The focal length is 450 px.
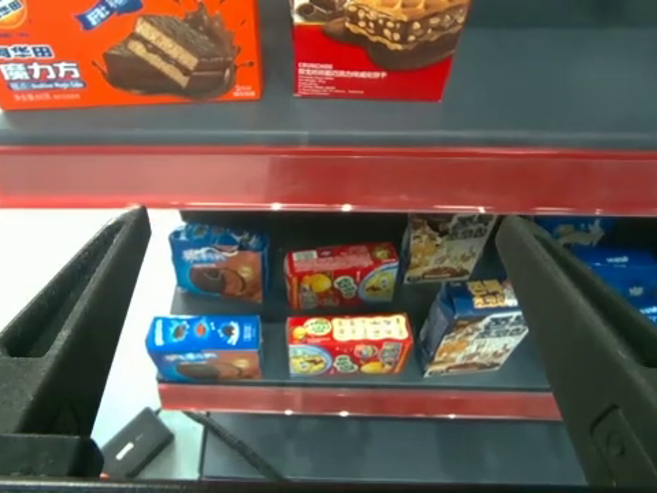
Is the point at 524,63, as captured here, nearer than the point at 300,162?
No

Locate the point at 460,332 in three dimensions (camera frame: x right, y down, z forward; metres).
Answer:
(0.146, 0.095, 0.512)

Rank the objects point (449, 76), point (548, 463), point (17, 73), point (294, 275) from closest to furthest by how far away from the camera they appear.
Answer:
point (17, 73) → point (449, 76) → point (294, 275) → point (548, 463)

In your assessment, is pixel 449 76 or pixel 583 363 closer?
pixel 583 363

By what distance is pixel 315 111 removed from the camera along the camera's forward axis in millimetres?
282

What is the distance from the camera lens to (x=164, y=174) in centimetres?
26.6

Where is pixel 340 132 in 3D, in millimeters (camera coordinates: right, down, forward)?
(7, -69, 272)

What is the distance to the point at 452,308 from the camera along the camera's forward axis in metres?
0.497

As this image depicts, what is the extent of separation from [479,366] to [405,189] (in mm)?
390

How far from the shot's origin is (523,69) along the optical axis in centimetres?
32.8

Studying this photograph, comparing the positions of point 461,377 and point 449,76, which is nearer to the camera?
point 449,76

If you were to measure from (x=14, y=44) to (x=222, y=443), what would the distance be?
89.0 cm

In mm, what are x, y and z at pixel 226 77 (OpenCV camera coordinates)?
(-62, -104, 270)

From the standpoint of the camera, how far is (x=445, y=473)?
0.922m

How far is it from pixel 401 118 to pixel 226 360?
37.0 cm

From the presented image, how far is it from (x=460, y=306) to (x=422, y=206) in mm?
241

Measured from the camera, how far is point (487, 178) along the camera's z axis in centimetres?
28.2

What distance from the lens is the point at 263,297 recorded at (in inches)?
25.60

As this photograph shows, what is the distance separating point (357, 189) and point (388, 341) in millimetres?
311

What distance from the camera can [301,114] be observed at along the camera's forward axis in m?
0.279

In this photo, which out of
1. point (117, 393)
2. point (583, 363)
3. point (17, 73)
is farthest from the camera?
point (117, 393)

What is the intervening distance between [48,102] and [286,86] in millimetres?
152

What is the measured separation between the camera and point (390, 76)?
0.920 feet
